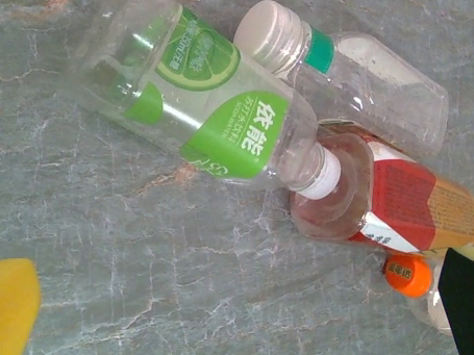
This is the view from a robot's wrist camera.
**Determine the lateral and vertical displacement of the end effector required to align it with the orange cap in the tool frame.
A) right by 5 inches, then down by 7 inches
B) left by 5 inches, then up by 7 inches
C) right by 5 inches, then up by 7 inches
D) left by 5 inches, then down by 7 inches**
A) right by 5 inches, then down by 7 inches

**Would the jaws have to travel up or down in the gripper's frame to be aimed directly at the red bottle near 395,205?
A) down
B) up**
A) down

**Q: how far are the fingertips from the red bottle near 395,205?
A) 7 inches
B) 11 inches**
A) 7 inches

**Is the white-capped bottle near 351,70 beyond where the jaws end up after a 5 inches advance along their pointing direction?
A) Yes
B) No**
A) Yes

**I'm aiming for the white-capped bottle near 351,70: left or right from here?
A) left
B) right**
B) right

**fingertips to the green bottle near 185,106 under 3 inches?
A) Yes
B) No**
B) No

